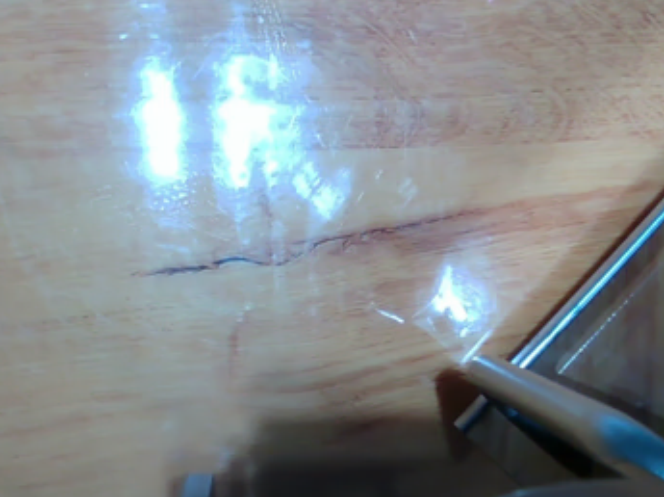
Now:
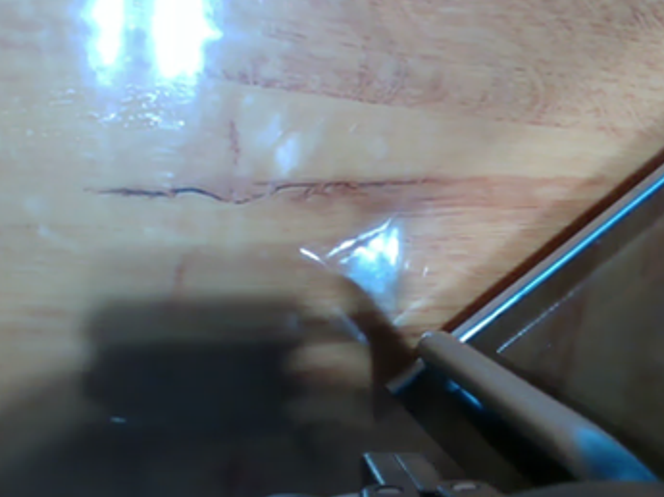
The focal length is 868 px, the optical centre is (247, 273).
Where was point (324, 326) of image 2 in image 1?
[383, 373]
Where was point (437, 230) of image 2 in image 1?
[483, 260]
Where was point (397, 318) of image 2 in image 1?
[459, 355]
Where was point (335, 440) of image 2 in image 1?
[417, 488]
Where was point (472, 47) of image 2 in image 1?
[484, 78]
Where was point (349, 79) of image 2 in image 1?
[367, 130]
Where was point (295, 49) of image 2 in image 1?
[310, 111]
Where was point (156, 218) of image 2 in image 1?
[203, 291]
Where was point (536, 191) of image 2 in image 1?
[578, 206]
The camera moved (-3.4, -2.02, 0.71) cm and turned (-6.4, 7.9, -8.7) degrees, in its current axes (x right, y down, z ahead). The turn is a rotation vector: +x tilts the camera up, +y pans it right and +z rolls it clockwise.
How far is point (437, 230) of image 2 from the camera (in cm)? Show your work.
In image 1: (483, 260)
Lens distortion: small
Without the rotation = (483, 260) rotated by (6.4, -7.9, 8.7) degrees = (366, 191)
Disparity in x = 366 - 437 = -71 px
Pixels from centre = 366 - 247 = 119 px
Depth = (focal length · move right - pixels from centre · move ahead) / disparity = (868 · (-3.4) - 119 · 0.71) / (-71) = (-2951.2 - 84.49) / (-71) = -3035.69 / (-71) = 42.8 cm
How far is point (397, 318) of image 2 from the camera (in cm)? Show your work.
In image 1: (459, 355)
Lens distortion: small
Without the rotation = (459, 355) rotated by (6.4, -7.9, 8.7) degrees = (328, 279)
Disparity in x = 328 - 397 = -69 px
Pixels from centre = 328 - 247 = 81 px
Depth = (focal length · move right - pixels from centre · move ahead) / disparity = (868 · (-3.4) - 81 · 0.71) / (-69) = (-2951.2 - 57.51) / (-69) = -3008.71 / (-69) = 43.6 cm
